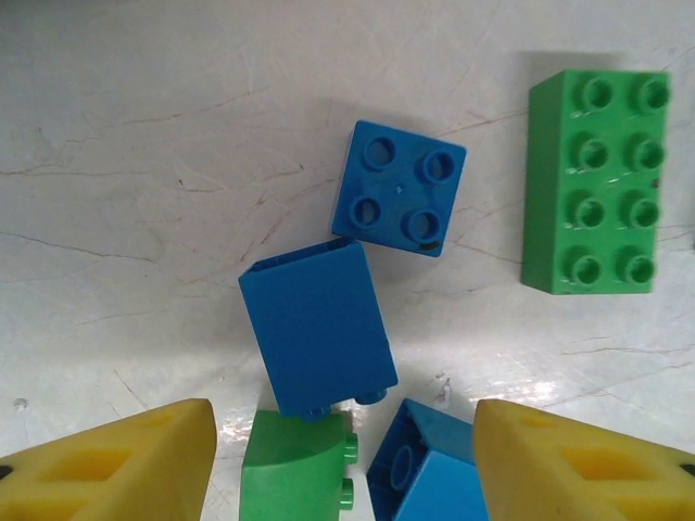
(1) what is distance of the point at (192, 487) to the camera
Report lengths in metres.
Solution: 0.081m
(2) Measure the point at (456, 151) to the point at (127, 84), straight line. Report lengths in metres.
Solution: 0.098m
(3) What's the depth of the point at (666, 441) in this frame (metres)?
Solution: 0.154m
